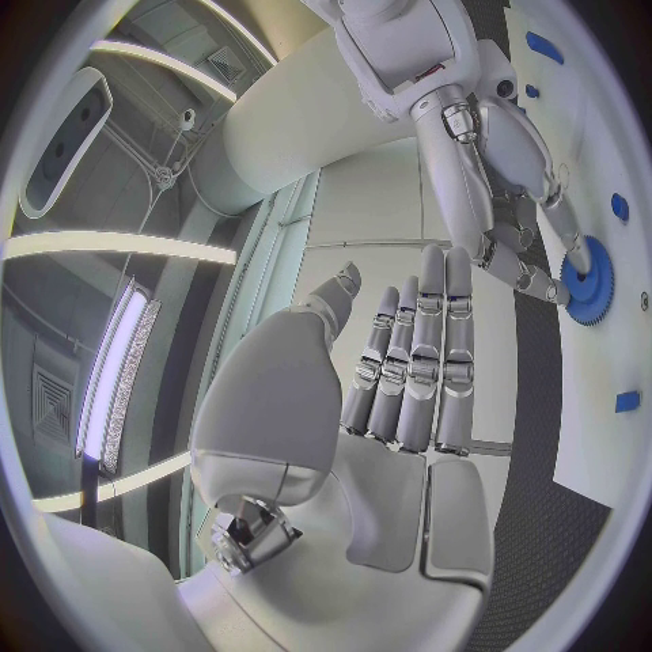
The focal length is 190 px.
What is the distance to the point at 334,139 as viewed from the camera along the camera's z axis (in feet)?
3.42

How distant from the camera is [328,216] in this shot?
1.38 meters

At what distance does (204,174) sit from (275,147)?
0.78 m

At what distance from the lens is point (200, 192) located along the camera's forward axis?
139.5 cm

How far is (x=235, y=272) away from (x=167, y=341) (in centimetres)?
101.0

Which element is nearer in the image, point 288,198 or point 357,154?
point 357,154

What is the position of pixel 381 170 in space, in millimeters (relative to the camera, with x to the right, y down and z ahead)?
(415, -1012, 1229)

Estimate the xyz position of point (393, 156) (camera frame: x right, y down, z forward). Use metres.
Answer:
(0.525, -1.126, 1.203)

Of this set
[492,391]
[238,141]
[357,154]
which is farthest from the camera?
[357,154]

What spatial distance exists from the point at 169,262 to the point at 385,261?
2006 mm

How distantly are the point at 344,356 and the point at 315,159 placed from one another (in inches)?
46.94

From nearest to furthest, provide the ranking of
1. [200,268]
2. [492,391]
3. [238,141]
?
[492,391]
[238,141]
[200,268]

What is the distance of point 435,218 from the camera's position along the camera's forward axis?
0.96 metres

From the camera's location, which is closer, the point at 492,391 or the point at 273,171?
the point at 492,391

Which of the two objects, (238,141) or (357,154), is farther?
(357,154)

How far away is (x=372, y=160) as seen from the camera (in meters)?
1.29

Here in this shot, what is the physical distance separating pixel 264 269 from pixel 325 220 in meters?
0.99

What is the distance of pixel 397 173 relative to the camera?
1157 millimetres

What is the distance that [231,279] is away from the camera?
1705 mm

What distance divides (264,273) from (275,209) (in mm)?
642

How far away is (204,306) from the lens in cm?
182.9

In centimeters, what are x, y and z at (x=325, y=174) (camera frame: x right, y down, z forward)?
(-3.1, -116.6, 150.6)

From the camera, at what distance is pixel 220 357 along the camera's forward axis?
1721 millimetres
